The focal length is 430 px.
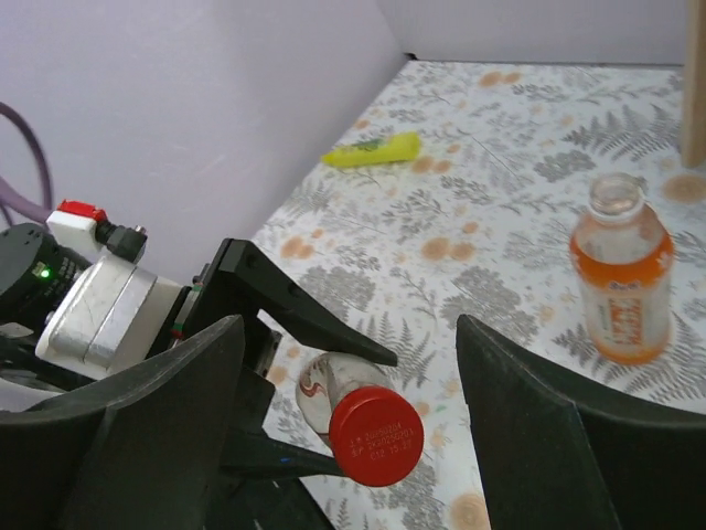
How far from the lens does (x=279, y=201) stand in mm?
896

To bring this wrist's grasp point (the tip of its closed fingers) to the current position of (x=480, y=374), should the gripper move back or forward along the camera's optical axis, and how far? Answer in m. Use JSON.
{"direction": "back", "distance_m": 0.029}

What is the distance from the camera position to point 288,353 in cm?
63.1

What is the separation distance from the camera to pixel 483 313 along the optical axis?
509 mm

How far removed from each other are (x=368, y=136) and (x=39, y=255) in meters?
0.695

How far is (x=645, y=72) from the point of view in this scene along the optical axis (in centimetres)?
58.1

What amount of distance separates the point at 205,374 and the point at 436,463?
394 millimetres

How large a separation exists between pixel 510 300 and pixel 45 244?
442mm

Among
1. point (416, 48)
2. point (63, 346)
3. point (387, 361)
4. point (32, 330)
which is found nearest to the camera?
point (63, 346)

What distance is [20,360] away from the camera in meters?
0.236

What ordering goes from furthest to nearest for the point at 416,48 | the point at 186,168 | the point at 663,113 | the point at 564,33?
the point at 416,48, the point at 186,168, the point at 564,33, the point at 663,113

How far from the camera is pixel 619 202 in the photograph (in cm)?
26.1

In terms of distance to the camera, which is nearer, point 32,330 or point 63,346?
point 63,346

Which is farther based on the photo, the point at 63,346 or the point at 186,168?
the point at 186,168

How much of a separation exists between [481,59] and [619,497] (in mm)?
880

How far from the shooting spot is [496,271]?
0.531 m

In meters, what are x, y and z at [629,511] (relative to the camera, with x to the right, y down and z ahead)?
(0.039, 0.034, 0.060)

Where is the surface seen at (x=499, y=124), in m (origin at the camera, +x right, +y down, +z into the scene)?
(0.227, -0.227, 0.672)

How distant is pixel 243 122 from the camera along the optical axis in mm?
792

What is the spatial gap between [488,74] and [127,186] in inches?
25.38

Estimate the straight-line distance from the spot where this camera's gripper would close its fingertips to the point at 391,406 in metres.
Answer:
0.063

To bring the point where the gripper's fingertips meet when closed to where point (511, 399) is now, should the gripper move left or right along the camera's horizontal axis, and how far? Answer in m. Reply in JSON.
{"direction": "right", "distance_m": 0.037}

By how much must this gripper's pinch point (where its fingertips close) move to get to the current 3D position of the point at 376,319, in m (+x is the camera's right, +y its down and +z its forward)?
(0.033, 0.048, 0.435)

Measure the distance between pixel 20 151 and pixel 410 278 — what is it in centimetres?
58.2

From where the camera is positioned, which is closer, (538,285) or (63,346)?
(63,346)

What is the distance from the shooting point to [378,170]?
76.3 centimetres

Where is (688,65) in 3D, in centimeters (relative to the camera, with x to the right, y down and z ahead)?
(30.6, -18.6, 39.1)
